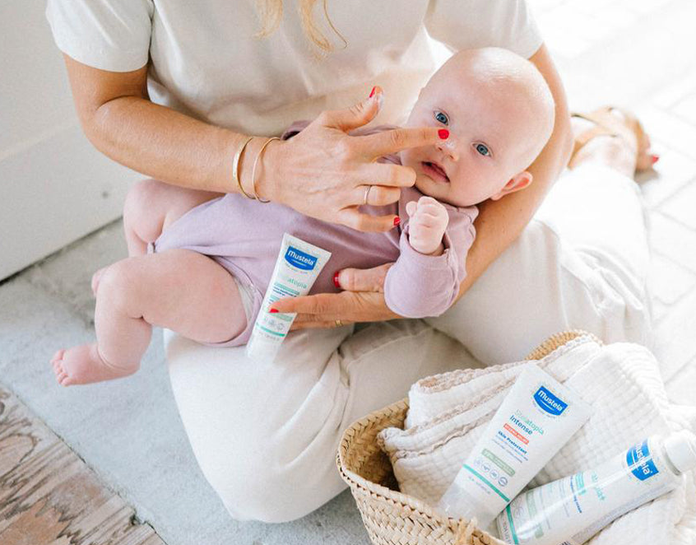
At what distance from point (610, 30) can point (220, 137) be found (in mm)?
1460

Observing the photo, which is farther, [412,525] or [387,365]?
[387,365]

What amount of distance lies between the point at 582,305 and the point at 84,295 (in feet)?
2.94

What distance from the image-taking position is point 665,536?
38.5 inches

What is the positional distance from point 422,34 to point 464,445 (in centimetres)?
63

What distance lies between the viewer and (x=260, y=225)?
120 centimetres

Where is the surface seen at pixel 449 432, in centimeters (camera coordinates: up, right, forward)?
(-21, 13, 113)

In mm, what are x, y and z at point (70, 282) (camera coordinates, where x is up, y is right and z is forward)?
(-19, -525, 1644)

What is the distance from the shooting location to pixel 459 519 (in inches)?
38.9

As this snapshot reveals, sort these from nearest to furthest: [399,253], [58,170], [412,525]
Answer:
[412,525] → [399,253] → [58,170]

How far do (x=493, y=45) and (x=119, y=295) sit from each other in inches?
25.1

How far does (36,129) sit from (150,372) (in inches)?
19.3

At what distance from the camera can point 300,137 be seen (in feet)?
3.58

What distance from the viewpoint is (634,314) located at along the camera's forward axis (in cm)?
136

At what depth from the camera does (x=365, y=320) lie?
3.99 ft

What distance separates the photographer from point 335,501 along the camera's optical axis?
4.32 feet

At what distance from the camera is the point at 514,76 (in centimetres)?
111

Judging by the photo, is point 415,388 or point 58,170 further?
point 58,170

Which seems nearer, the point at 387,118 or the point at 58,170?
the point at 387,118

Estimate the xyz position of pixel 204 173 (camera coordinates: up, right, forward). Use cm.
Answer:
(13, -19, 115)

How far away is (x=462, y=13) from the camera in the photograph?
125 centimetres

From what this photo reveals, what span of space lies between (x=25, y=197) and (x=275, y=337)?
2.24 feet

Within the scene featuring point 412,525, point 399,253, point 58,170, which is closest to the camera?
point 412,525
